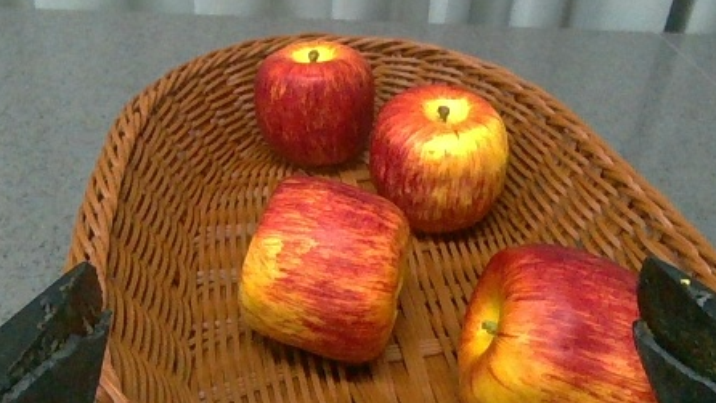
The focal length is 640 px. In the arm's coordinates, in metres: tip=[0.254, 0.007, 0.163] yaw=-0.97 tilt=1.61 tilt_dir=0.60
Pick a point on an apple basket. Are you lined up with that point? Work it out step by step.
Apple basket: pixel (134, 190)
Going straight down, the gripper lands: below the picture
Gap right in the picture ≈ -0.082 m
Gap up in the picture ≈ 0.170 m
Picture right, in the arm's axes = (cos(yaw), sin(yaw)) = (cos(-0.97), sin(-0.97)) = (0.565, -0.825)
Picture up, in the arm's axes = (-sin(yaw), cos(yaw)) = (0.825, 0.565)
Move = gap right × picture right + gap up × picture up = -0.082 × (0.565, -0.825) + 0.170 × (0.825, 0.565) = (0.094, 0.164) m
Target = tip + move = (0.254, 0.007) + (0.094, 0.164) = (0.348, 0.171) m
Length of the move = √(0.094² + 0.164²) = 0.189 m
Lined up (within 0.02 m)? 0.189 ≥ 0.02, so no
